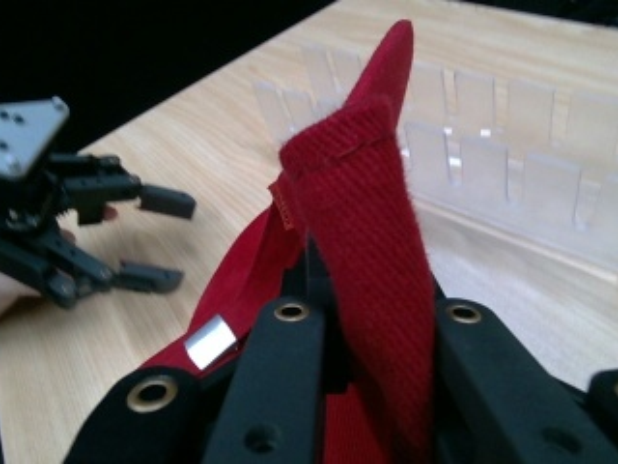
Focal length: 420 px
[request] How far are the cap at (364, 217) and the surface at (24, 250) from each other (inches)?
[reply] 9.2 inches
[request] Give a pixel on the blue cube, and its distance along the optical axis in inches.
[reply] Blue cube not found
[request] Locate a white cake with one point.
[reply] Not visible
